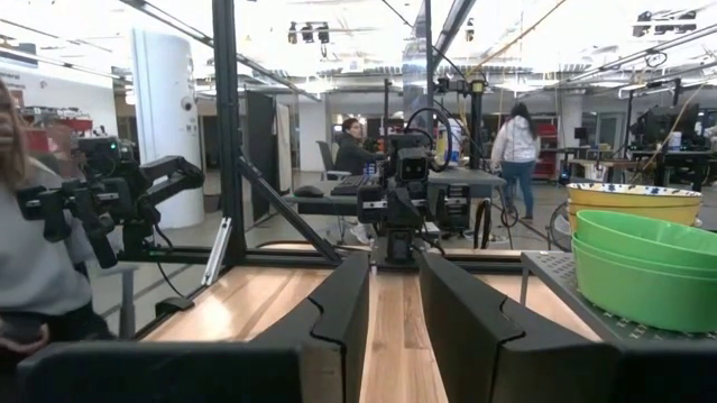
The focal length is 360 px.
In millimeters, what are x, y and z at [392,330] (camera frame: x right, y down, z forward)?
(49, 187, 527)

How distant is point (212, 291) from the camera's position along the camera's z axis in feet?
2.188

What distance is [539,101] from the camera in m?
4.780

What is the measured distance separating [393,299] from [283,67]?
4.468 meters

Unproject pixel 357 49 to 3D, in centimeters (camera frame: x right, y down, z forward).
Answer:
(-1.4, -188.1, 454.6)

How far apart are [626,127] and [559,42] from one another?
1348 millimetres

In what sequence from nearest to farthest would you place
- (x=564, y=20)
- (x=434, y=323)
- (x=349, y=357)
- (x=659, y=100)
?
(x=349, y=357), (x=434, y=323), (x=564, y=20), (x=659, y=100)

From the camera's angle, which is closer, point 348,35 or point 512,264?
point 512,264

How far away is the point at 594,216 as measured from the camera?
0.333 meters

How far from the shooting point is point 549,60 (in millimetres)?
4410

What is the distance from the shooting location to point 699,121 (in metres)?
3.857

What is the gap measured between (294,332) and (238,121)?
0.771m

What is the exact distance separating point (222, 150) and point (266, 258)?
0.248 m

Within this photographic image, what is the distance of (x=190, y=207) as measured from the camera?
4.165 meters

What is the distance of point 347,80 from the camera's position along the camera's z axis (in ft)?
15.246

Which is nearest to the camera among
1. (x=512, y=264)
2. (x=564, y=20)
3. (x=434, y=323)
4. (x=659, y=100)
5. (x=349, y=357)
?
(x=349, y=357)

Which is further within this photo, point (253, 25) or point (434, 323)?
point (253, 25)

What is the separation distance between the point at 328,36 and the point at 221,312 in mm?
4468

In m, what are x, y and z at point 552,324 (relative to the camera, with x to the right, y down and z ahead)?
(0.034, 0.022, 0.063)

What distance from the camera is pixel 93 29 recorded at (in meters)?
4.047

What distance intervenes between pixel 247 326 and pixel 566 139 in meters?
5.289

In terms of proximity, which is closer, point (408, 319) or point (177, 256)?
point (408, 319)

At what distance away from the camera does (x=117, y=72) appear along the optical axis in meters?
4.508
